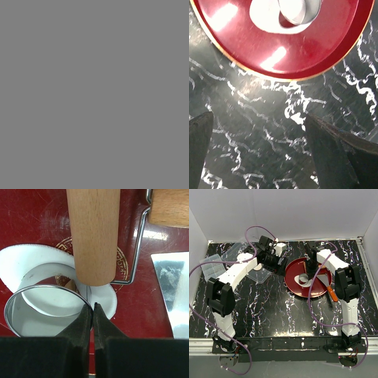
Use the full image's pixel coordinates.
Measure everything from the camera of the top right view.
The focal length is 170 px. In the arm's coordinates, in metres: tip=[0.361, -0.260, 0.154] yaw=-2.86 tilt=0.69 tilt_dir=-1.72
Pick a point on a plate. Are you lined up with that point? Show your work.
Plate: pixel (318, 50)
Going straight down, the gripper lands at: (231, 85)
Error right in the image: about 0.156 m
Error up in the image: about 0.055 m
Image right, in the arm's axes = (cos(yaw), sin(yaw)) = (cos(-2.86), sin(-2.86)) = (-0.961, -0.278)
Image up, in the arm's axes = (-sin(yaw), cos(yaw)) = (0.278, -0.961)
Move = error right * image right + error up * image up = 0.156 * (-0.961, -0.278) + 0.055 * (0.278, -0.961) = (-0.135, -0.096) m
Target = tip + move = (0.361, -0.260) + (-0.135, -0.096) = (0.226, -0.356) m
Distance to move = sqrt((-0.135)^2 + (-0.096)^2) = 0.166 m
Lined up (within 0.02 m)? 0.166 >= 0.02, so no
